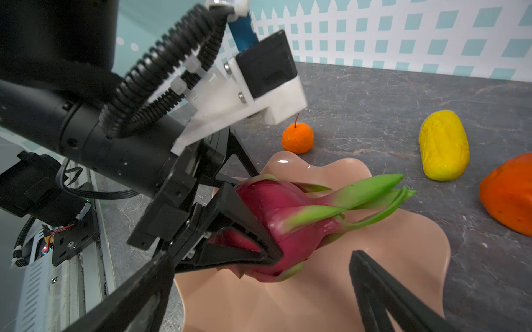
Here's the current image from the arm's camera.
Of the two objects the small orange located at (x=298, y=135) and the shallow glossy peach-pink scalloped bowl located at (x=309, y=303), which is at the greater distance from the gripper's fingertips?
the small orange

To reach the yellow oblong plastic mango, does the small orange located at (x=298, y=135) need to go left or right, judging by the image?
right

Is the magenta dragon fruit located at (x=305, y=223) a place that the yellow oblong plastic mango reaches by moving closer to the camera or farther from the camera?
closer

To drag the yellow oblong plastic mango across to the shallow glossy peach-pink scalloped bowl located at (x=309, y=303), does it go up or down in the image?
down

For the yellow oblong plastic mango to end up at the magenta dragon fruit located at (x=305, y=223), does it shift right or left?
left

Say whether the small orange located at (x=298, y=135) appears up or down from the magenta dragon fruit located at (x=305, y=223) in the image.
up

